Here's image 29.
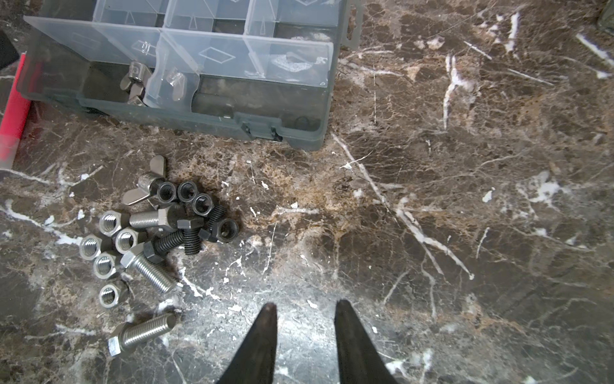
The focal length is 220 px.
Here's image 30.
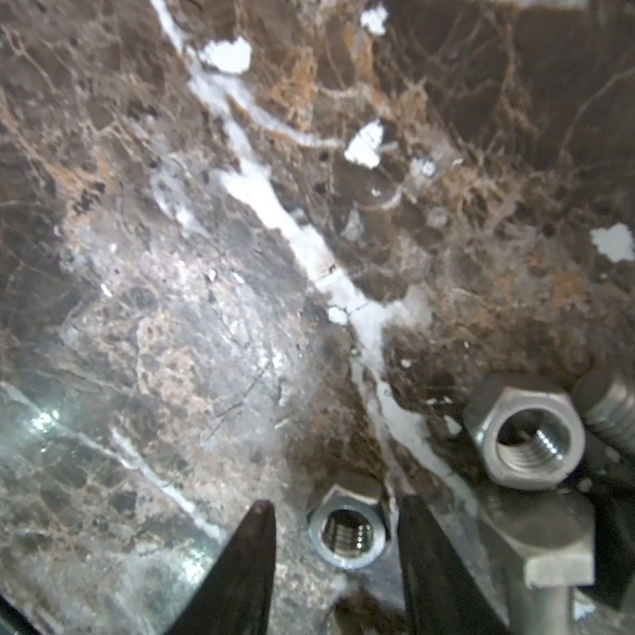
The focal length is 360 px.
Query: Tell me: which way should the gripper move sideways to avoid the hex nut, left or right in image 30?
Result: left
